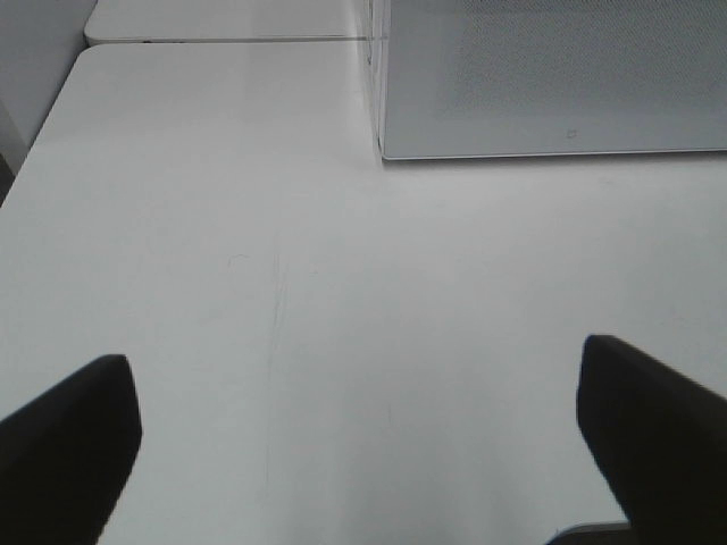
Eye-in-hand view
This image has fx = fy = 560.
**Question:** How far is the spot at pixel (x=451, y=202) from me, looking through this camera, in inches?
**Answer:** 20.5 in

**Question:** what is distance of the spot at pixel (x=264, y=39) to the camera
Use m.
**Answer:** 0.711 m

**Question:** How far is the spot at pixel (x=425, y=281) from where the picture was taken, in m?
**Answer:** 0.462 m

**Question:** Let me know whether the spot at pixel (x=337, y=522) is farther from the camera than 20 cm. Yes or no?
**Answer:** yes

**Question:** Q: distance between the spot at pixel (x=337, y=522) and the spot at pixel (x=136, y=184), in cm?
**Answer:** 36.0 cm

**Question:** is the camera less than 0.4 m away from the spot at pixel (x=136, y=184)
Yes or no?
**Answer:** no

